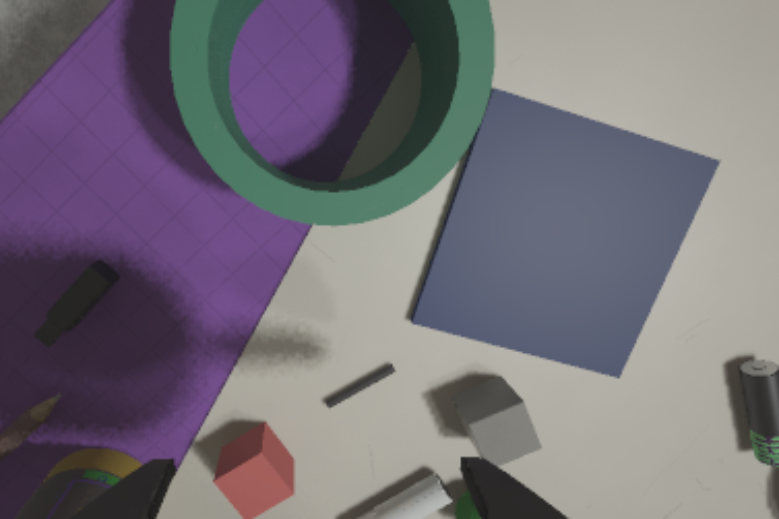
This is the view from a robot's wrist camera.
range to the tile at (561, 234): 8.3 in
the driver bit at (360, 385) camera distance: 8.8 in
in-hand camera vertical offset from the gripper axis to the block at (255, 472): down by 1.5 in
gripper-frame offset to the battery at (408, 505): right by 1.7 in, down by 2.7 in, forward by 2.3 in
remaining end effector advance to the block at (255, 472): 1.8 in
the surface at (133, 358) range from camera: 8.8 in
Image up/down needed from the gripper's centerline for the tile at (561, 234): up
